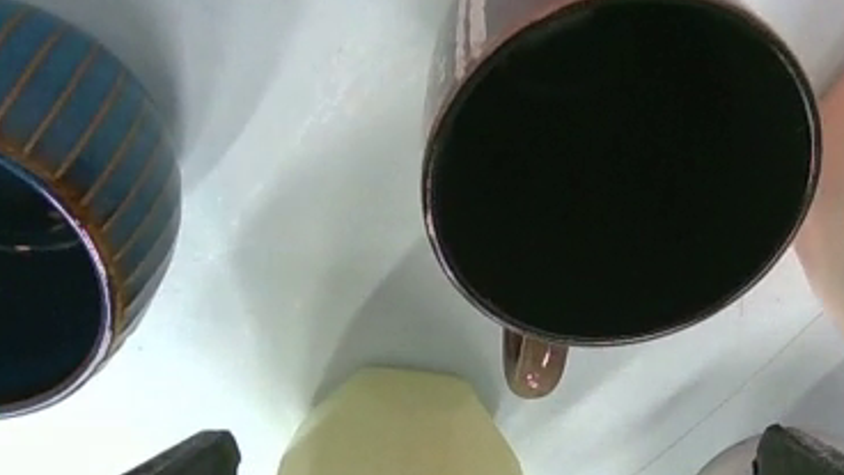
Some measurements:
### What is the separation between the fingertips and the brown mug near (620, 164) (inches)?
3.3 inches

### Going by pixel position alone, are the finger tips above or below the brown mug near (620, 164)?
below

